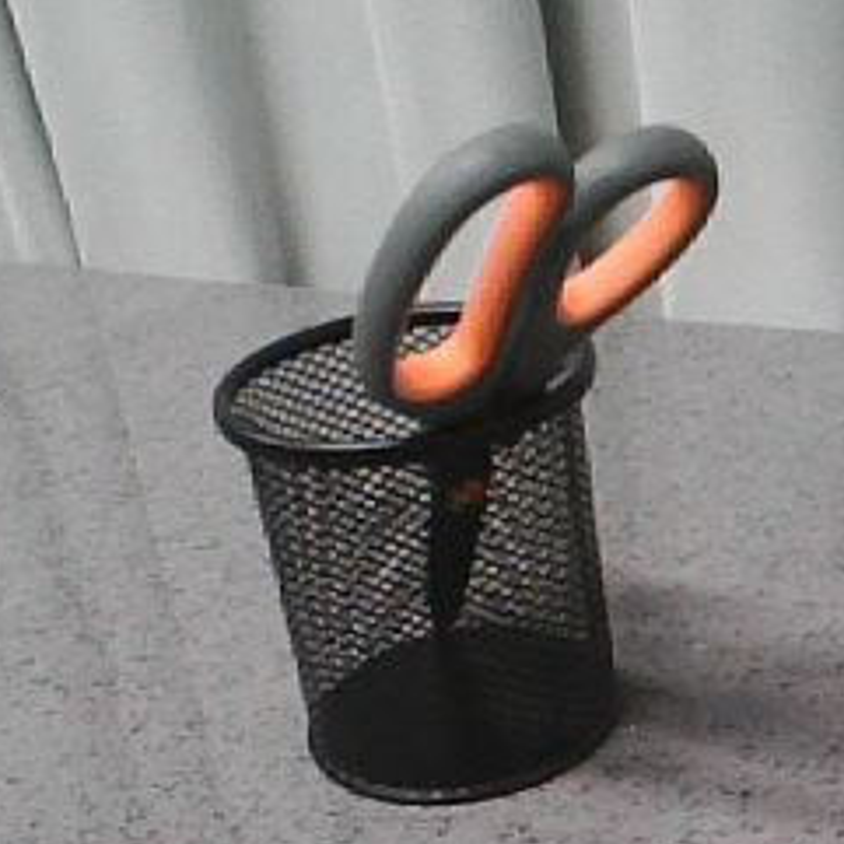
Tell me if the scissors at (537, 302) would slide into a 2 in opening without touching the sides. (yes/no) No
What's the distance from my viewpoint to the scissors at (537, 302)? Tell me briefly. The camera sees the scissors at (537, 302) at a depth of 13.5 in.
